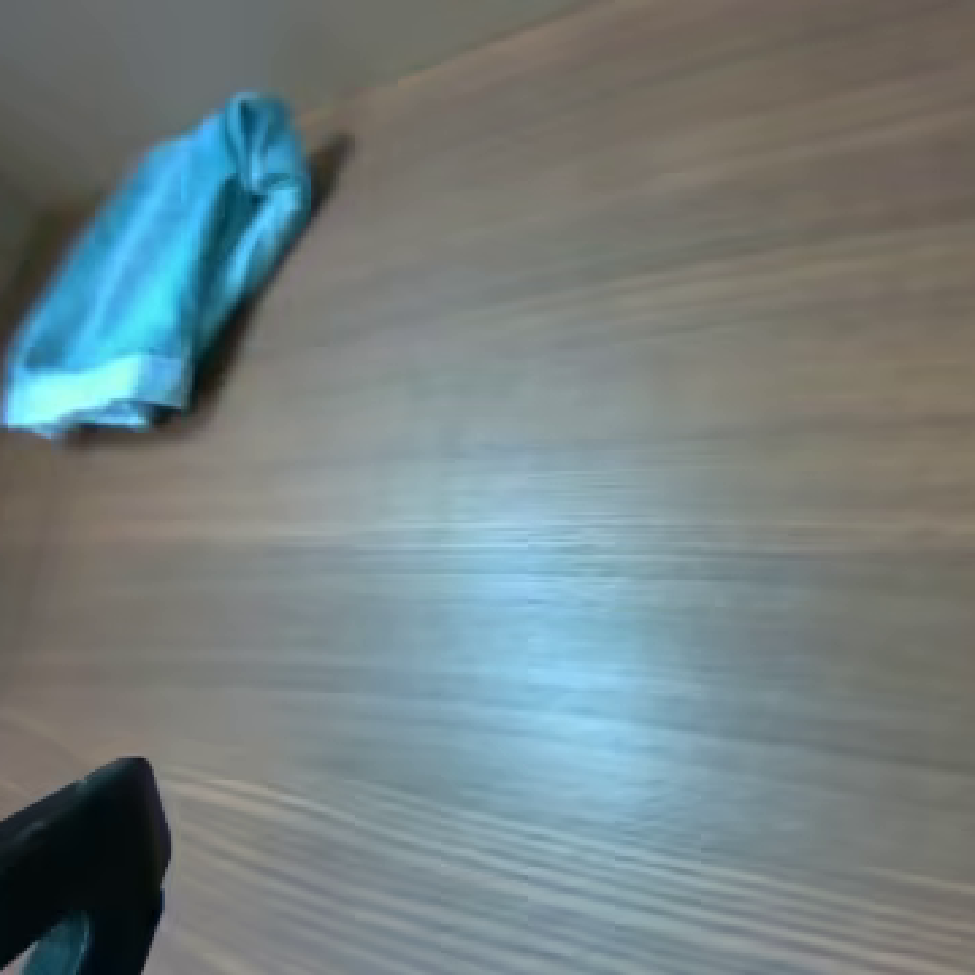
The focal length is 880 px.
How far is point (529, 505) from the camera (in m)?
0.444
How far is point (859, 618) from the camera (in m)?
0.341
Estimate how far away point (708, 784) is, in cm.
34.4
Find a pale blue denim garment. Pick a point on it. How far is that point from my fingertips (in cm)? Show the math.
Where the fingertips would meet: at (604, 807), depth ≈ 9.5 cm
Pale blue denim garment: at (190, 234), depth ≈ 63.0 cm
Forward = object depth − fingertip depth = 63.0 − 9.5 = 53.5 cm
Right of the fingertips ≈ -29.9 cm
Down from the fingertips ≈ -21.5 cm
Straight-line distance = √(forward² + right² + down²) = √(53.5² + (-29.9)² + (-21.5)²) = 65.0 cm
